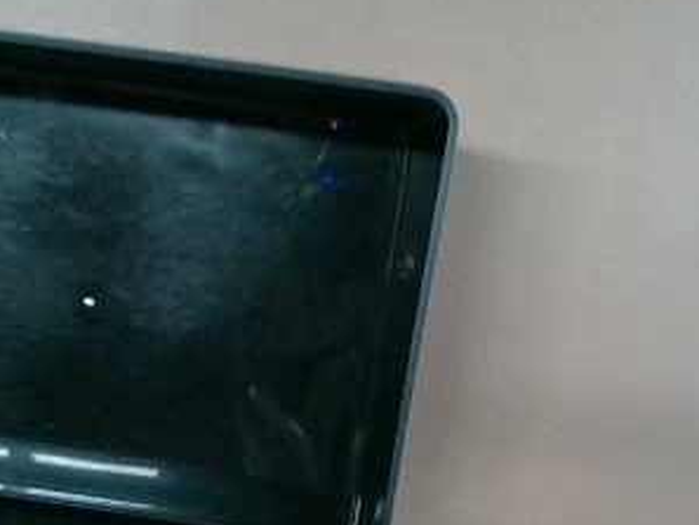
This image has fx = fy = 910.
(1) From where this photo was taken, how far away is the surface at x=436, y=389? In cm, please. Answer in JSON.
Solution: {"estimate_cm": 47.0}
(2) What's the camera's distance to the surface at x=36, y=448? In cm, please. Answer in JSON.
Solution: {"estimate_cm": 47.3}
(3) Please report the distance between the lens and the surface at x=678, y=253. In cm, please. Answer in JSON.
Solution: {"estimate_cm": 46.4}
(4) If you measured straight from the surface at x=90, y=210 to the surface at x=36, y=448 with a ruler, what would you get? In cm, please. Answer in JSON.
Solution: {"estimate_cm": 13.1}
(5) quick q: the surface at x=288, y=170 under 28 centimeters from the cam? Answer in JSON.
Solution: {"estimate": false}
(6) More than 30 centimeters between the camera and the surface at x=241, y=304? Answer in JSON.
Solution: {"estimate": true}
